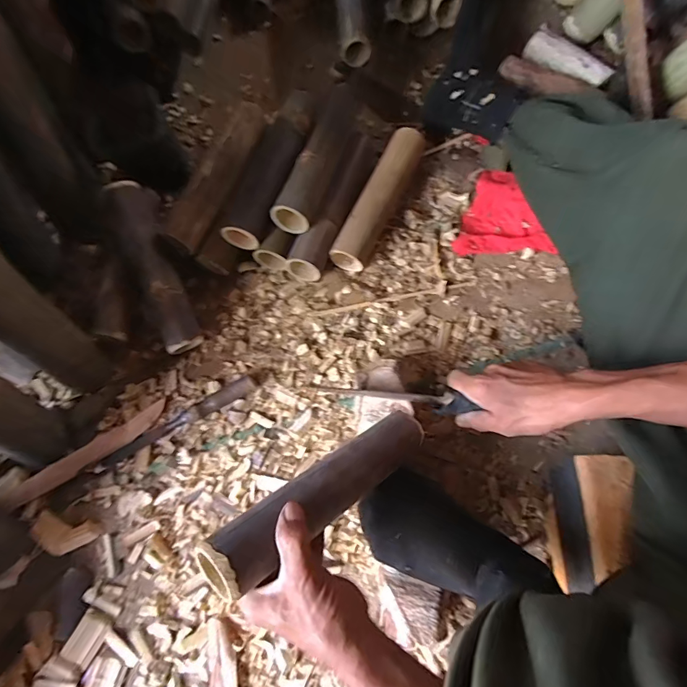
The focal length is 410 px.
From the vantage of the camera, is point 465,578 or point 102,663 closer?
point 465,578

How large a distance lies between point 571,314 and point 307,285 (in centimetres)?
40.6

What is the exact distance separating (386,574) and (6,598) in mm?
491

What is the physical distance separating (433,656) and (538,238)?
0.58 m

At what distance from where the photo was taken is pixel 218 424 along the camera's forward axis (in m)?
0.59

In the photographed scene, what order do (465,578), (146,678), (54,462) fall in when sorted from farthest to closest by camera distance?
(54,462)
(146,678)
(465,578)

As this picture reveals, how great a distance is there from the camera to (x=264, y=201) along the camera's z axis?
61.9 centimetres

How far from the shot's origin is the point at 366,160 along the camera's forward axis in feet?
2.39

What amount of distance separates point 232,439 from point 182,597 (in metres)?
0.20

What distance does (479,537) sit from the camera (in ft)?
1.49

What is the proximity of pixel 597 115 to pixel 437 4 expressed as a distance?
38.7 centimetres

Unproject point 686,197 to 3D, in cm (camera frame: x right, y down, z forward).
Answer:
(35.1, -14.9, 41.9)

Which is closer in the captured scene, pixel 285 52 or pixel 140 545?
pixel 140 545

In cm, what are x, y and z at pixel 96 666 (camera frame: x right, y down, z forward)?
(-29.9, 39.2, 49.1)

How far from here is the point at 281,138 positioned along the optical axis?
0.62 meters

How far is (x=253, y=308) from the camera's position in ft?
2.12

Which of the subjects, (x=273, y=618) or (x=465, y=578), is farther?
(x=465, y=578)

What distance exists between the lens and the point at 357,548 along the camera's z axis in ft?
1.73

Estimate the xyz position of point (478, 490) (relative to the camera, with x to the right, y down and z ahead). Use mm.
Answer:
(181, 197, 546)

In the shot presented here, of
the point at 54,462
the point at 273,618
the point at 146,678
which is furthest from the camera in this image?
the point at 54,462

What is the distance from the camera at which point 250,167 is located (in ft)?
2.04

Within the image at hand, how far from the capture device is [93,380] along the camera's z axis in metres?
0.58

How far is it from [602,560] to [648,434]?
145 mm
